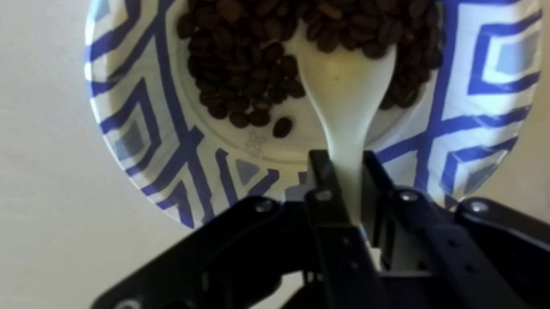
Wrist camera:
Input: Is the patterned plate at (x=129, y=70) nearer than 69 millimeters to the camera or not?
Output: no
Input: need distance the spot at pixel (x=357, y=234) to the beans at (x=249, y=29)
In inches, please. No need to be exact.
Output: 4 inches
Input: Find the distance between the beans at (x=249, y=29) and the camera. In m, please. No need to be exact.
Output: 0.16 meters
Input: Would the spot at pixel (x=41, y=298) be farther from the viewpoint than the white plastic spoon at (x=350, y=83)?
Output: yes
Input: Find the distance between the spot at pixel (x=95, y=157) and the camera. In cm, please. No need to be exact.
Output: 20 centimeters
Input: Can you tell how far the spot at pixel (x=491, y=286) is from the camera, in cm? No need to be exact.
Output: 8 centimeters
